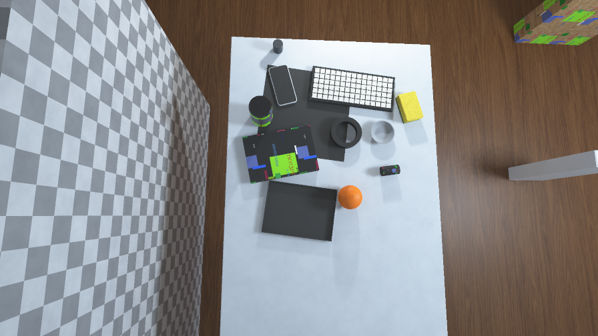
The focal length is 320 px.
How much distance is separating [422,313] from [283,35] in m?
1.71

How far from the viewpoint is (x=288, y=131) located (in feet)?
3.56

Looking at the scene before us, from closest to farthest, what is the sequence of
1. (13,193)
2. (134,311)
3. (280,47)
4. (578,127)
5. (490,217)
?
(13,193), (134,311), (280,47), (490,217), (578,127)

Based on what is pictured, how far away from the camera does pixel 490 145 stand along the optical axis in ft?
6.54

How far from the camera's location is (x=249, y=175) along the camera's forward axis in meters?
1.05

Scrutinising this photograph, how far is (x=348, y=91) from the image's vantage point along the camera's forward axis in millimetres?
1122

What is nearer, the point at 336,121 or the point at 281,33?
the point at 336,121

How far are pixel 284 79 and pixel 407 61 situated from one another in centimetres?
46.3

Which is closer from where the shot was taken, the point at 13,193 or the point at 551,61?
the point at 13,193

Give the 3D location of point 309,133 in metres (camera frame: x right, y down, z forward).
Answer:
(0.036, -0.120, 1.089)

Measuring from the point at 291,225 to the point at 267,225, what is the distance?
0.261 feet

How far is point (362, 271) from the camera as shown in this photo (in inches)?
41.37

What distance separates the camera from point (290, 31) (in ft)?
6.61

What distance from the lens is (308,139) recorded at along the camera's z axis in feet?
3.56

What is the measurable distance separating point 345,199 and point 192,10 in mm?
1677

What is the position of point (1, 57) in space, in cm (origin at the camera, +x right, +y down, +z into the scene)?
(-44.7, -16.6, 47.5)

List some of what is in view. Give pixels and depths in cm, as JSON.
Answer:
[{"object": "book", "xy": [280, 154], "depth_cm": 107.1}, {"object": "battery", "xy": [390, 170], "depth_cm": 107.4}, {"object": "phone", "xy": [282, 85], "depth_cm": 111.8}, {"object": "keyboard", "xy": [352, 89], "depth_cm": 112.5}]

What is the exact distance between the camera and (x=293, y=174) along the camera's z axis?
1.06 m
